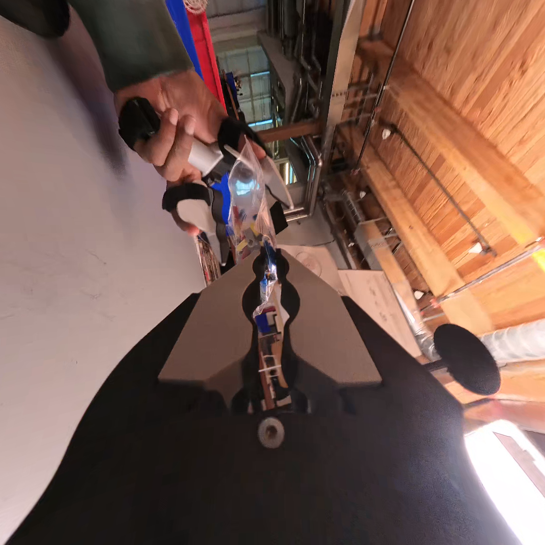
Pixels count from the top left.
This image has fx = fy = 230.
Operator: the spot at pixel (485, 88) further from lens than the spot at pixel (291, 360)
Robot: yep
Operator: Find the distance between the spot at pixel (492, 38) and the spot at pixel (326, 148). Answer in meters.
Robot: 2.62 m
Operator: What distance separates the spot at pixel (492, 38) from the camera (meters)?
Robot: 2.11 m from the camera.
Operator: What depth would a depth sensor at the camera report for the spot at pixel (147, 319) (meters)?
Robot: It's about 0.23 m away.
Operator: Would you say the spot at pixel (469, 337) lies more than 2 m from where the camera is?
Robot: nope
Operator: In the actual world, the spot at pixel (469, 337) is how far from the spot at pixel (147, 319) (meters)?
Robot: Looks like 1.67 m.
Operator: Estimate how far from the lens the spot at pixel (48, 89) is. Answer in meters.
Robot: 0.17 m from the camera.
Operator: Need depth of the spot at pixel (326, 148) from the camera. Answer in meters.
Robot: The spot at pixel (326, 148) sits about 4.53 m away.
